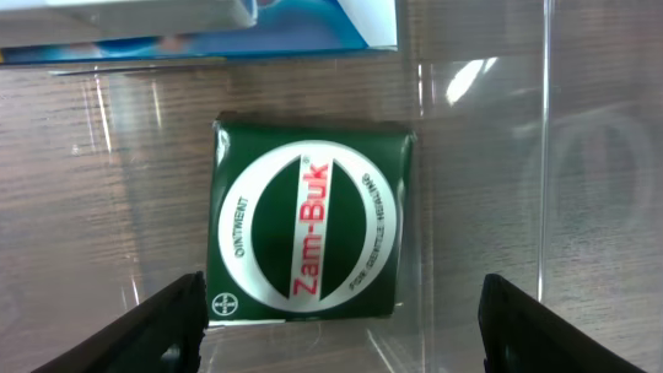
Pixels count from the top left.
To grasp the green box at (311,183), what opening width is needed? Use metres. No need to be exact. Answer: 0.06 m
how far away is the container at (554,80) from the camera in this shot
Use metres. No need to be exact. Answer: 0.17 m
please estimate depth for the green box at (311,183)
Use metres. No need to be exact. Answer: 0.12 m
